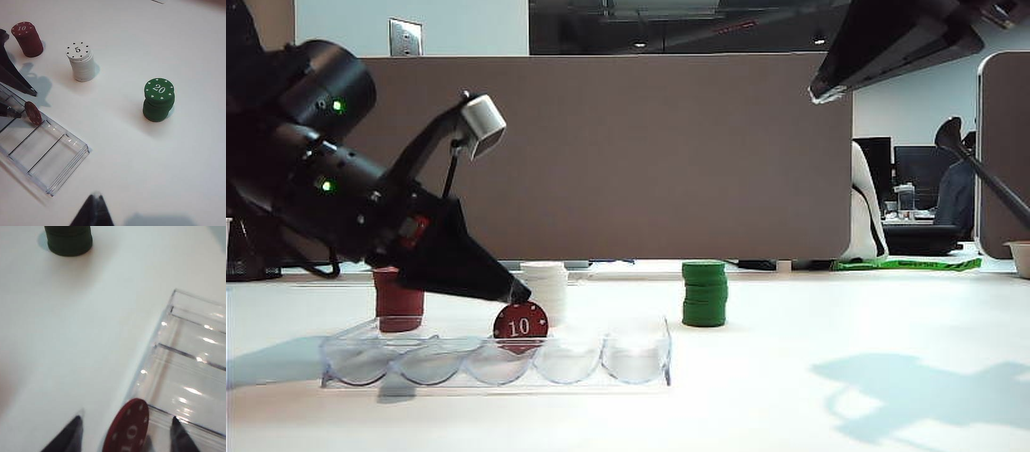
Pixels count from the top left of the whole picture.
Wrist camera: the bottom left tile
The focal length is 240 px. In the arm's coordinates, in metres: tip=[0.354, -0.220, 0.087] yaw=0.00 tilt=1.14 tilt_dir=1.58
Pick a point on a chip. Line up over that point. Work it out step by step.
Chip: at (129, 432)
Where the gripper would land: (128, 436)
Gap right in the image ≈ 0.000 m
Gap up in the image ≈ 0.003 m
Image right, in the arm's axes = (cos(yaw), sin(yaw)) = (cos(0.00), sin(0.00)) = (1.000, 0.000)
Image up, in the arm's axes = (-sin(yaw), cos(yaw)) = (0.000, 1.000)
Move = gap right * image right + gap up * image up = 0.000 * (1.000, 0.000) + 0.003 * (0.000, 1.000) = (0.000, 0.003) m
Target = tip + move = (0.354, -0.220) + (0.000, 0.003) = (0.354, -0.217) m
Distance to move = sqrt(0.000^2 + 0.003^2) = 0.003 m
Lined up to begin with (within 0.02 m)? 0.003 < 0.02, so yes
